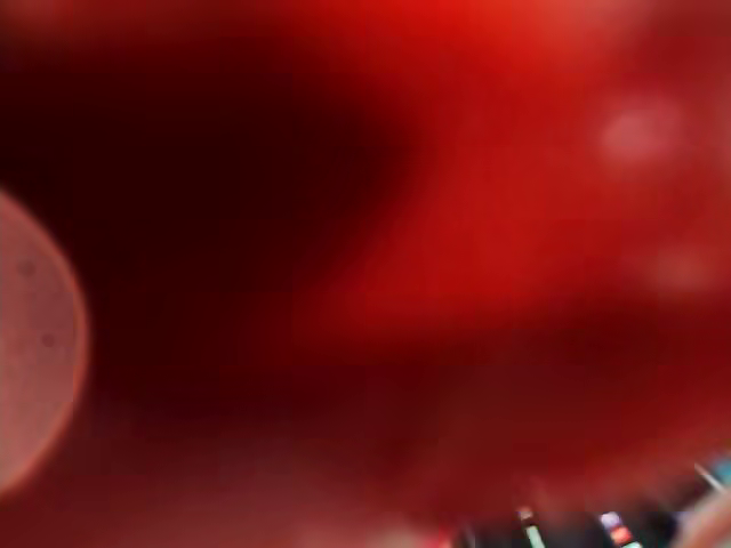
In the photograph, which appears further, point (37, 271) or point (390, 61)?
point (37, 271)

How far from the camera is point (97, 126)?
10.1cm

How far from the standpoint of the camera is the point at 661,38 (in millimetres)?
118

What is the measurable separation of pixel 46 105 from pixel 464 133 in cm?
12.6

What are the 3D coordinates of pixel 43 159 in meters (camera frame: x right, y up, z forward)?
(-0.097, 0.037, 0.100)

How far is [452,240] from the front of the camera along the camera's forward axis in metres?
0.133

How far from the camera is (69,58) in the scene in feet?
0.308

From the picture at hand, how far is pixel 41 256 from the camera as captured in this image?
5.93 inches

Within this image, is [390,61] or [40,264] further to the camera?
[40,264]

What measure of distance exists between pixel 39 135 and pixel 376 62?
0.101m

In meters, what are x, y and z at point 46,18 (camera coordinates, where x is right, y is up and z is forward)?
(-0.088, 0.071, 0.090)

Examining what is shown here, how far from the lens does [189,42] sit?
0.099m

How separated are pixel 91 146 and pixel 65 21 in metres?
0.032

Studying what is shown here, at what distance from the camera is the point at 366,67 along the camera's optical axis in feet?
0.356

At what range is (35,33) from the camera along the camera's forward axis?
9.0 cm

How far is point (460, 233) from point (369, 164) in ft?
0.139

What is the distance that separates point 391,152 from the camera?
0.397 ft

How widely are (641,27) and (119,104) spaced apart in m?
0.169

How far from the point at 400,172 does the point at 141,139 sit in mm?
84

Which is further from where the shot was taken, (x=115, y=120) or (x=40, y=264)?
(x=40, y=264)

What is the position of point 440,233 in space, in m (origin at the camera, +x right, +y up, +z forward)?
(0.026, 0.020, 0.137)
